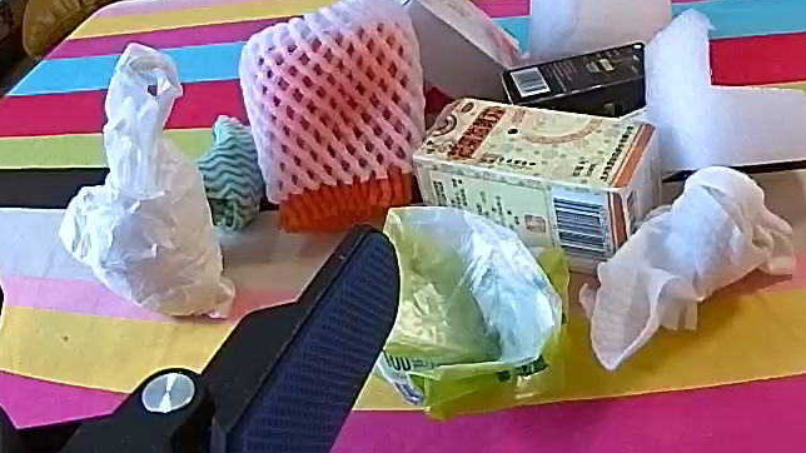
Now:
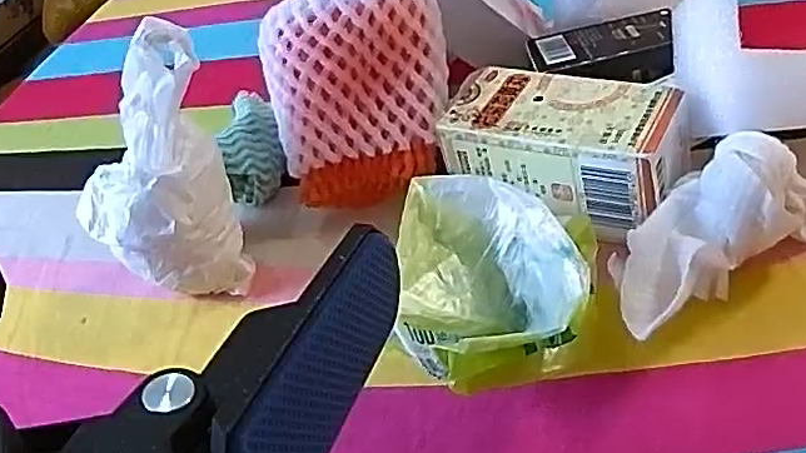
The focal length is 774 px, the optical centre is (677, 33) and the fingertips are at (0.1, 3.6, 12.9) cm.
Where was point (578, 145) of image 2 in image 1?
[551, 178]
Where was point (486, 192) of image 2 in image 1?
[461, 223]
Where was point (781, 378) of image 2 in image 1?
[752, 406]
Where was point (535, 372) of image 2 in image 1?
[509, 398]
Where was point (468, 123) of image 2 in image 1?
[444, 154]
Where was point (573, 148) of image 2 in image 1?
[547, 181]
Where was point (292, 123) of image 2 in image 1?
[272, 149]
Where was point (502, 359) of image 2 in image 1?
[477, 386]
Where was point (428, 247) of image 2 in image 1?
[406, 276]
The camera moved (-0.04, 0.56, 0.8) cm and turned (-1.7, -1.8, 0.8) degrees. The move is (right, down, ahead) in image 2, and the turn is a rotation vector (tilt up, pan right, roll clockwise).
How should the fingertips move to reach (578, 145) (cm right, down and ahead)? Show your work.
Same point in image 1: (551, 178)
Lens distortion: too large to triangulate
Depth by eye ≈ 30.2 cm
Right of the camera = (x - centre x) · depth / focal length = (578 - 677) · 30.2 / 774 = -3.9 cm
Down from the camera = (y - centre y) · depth / focal length = (145 - 33) · 30.2 / 774 = 4.4 cm
From the fingertips = (right, down, depth) - fingertips = (-3.9, 4.4, 30.2) - (0.1, 3.6, 12.9) = (-4.0, 0.8, 17.3) cm
Would the fingertips close on that exact spot? no
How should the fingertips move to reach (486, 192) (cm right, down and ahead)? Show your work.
Same point in image 1: (461, 223)
Lens distortion: small
With the camera's turn undone = (461, 223) rotated by (1.7, 1.8, -0.8) degrees = (491, 200)
Disparity in y = 200 - 192 = 8 px, too small to triangulate
Depth by eye ≈ 25.6 cm
Right of the camera ≈ -6.6 cm
Down from the camera ≈ 5.4 cm
From the fingertips = (right, down, depth) - fingertips = (-6.6, 5.4, 25.6) - (0.1, 3.6, 12.9) = (-6.7, 1.8, 12.7) cm
Would the fingertips close on that exact spot? no
